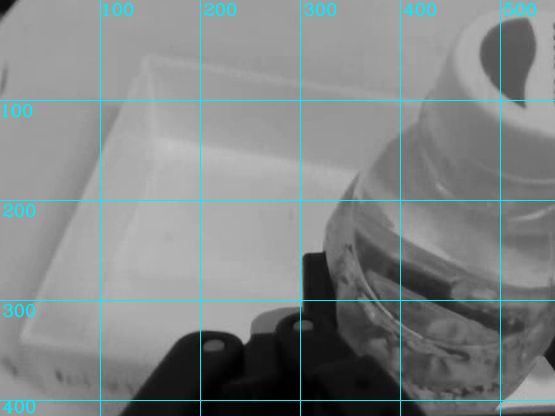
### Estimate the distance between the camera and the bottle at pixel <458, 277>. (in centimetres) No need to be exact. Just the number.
15

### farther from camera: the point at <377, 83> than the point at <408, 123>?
Yes.

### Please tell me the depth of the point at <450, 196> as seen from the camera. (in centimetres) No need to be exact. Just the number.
15

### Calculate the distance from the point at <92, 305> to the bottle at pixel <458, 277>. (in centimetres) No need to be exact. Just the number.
34

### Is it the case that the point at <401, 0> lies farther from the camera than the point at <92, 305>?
Yes.

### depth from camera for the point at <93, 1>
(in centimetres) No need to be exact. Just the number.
62

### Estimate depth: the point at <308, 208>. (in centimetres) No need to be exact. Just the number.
51

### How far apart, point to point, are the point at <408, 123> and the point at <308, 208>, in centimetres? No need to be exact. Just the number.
9

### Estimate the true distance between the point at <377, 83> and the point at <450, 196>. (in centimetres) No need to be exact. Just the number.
45

